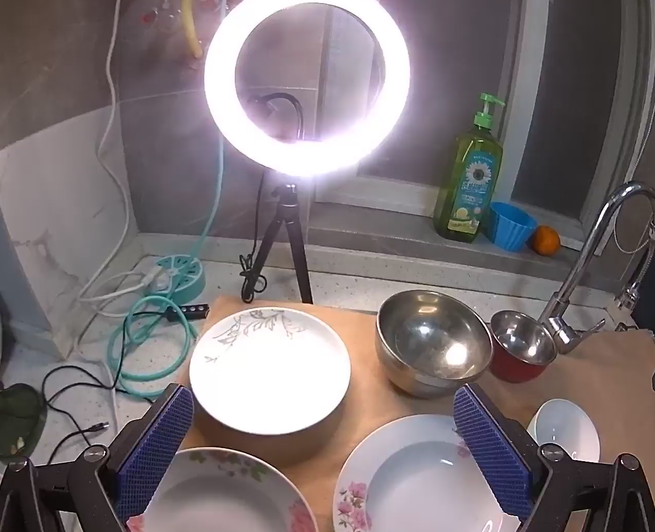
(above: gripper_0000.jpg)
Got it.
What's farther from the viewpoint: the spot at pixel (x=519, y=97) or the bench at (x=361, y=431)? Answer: The spot at pixel (x=519, y=97).
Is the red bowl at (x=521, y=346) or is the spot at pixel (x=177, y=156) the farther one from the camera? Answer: The spot at pixel (x=177, y=156).
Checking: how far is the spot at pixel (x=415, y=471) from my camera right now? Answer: Approx. 0.258 m.
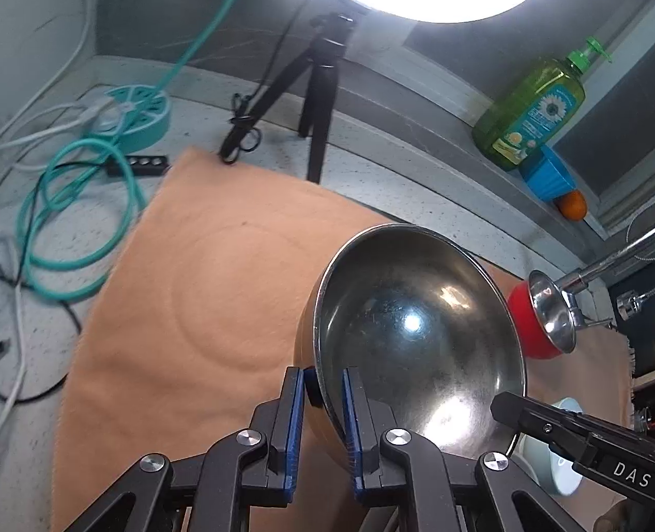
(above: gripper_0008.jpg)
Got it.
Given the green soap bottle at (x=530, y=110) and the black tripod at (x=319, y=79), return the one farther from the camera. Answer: The green soap bottle.
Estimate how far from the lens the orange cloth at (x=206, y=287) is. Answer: Approx. 0.222 m.
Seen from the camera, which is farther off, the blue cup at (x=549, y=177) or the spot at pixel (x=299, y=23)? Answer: The blue cup at (x=549, y=177).
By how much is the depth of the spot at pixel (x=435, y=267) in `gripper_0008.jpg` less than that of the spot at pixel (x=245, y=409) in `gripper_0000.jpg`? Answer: 0.127 m.
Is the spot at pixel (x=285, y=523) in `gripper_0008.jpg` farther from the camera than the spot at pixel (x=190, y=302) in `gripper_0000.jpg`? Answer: No.
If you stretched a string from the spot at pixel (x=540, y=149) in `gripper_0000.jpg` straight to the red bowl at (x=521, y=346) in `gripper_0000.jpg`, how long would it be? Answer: Approx. 0.452 m.
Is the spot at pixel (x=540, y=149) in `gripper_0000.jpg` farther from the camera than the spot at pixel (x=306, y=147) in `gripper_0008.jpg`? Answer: Yes.
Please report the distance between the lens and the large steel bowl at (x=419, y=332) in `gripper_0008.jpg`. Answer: Approx. 0.171 m.
